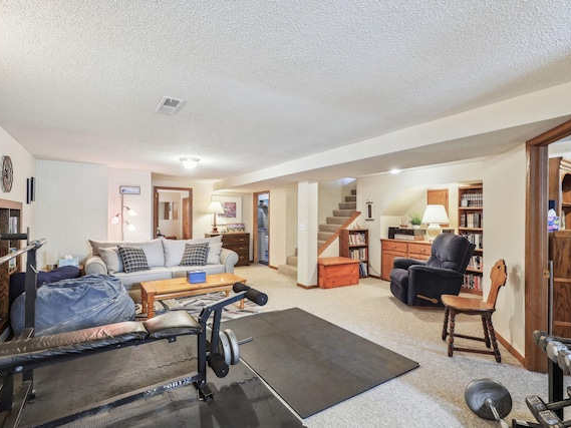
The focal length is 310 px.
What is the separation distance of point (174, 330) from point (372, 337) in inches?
84.1

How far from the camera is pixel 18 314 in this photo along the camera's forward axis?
9.77 ft

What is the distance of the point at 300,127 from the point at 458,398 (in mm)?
2533

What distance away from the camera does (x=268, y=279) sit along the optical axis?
6.19 metres

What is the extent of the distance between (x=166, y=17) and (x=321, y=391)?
8.06 ft

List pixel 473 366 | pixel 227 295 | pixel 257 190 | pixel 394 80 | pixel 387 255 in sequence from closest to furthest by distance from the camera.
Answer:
pixel 394 80 → pixel 473 366 → pixel 227 295 → pixel 387 255 → pixel 257 190

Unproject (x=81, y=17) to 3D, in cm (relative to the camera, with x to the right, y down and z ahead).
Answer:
(-89, -86, 134)

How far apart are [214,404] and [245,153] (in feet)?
9.86

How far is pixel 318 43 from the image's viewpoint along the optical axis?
1.53 meters

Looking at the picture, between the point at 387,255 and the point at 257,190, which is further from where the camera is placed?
the point at 257,190

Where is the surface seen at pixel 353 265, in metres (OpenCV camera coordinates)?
(1.27, 0.95, 5.70)

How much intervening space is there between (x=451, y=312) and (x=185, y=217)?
21.8 ft

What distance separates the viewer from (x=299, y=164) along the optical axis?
15.1 ft

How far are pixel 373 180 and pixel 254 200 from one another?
319 centimetres

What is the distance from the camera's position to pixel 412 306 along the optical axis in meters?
4.26

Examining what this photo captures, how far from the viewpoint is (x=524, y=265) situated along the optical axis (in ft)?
8.90

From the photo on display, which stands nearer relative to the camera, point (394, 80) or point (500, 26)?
point (500, 26)

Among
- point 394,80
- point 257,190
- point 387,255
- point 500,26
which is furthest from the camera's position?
point 257,190

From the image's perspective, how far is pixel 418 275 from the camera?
4122 millimetres

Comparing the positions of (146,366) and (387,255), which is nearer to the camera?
(146,366)

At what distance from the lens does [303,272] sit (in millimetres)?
5510

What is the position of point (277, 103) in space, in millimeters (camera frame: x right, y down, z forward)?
(-62, -854, 2369)

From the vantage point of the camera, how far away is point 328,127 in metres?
2.99
